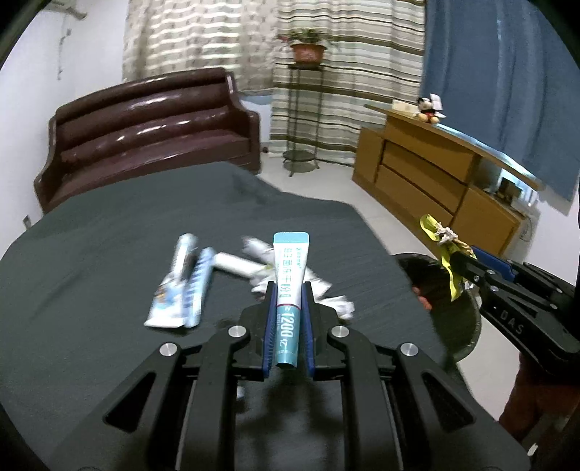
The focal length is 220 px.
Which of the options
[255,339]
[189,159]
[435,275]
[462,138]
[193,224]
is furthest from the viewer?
[189,159]

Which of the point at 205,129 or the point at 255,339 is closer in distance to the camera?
the point at 255,339

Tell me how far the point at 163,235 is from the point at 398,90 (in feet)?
6.772

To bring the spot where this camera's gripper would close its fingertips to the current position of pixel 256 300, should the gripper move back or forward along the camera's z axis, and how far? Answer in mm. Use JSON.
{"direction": "forward", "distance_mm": 70}

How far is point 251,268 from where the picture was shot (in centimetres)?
21.6

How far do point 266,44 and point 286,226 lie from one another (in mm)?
2243

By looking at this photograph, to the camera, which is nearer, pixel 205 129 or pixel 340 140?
pixel 205 129

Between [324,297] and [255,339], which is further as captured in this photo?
[324,297]

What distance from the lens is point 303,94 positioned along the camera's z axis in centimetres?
172.0

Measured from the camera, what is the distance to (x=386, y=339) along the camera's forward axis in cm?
16.9

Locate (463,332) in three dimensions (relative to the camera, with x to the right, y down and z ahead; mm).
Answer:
(316, 179, 289)

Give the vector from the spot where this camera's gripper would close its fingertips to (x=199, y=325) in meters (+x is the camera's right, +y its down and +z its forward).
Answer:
(-0.079, 0.045, 0.043)

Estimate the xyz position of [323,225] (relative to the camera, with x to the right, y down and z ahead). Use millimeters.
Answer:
(43, -12, 295)

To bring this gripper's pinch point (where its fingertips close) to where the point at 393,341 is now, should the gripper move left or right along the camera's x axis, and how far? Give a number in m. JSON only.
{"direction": "right", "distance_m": 0.091}

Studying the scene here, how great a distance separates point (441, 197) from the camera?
98.8 cm

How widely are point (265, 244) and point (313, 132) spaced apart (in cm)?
191.4

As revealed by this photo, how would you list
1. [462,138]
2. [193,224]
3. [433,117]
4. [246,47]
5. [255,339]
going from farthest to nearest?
[246,47]
[433,117]
[462,138]
[193,224]
[255,339]

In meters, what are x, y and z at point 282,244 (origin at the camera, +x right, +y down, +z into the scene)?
(-0.005, 0.006, 0.142)

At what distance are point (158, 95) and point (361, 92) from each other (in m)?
1.787

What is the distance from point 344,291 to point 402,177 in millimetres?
1299

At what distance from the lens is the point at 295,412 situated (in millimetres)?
121

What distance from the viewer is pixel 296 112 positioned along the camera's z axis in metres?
1.709

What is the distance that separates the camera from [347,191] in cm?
166.9

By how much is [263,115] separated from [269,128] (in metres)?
0.161

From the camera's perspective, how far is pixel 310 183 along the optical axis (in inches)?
68.22

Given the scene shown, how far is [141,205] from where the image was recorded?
341 mm

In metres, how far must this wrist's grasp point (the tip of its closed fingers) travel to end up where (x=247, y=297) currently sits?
0.085
